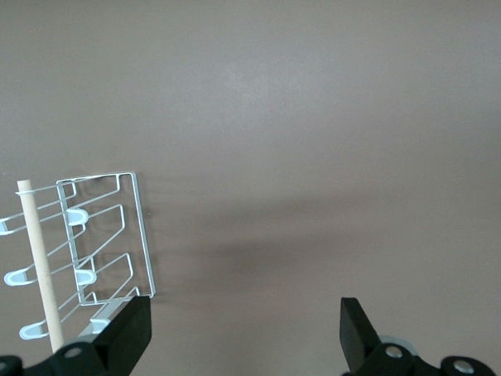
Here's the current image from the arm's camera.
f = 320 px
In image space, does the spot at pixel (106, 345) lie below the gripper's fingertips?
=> Yes.
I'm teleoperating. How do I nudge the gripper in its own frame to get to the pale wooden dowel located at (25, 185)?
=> The TCP reaches the pale wooden dowel located at (25, 185) after a tool-frame translation of 27.0 cm left, 3.9 cm up and 20.7 cm forward.
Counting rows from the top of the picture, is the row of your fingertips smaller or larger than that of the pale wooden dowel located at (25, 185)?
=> The row number is larger for the fingertips.
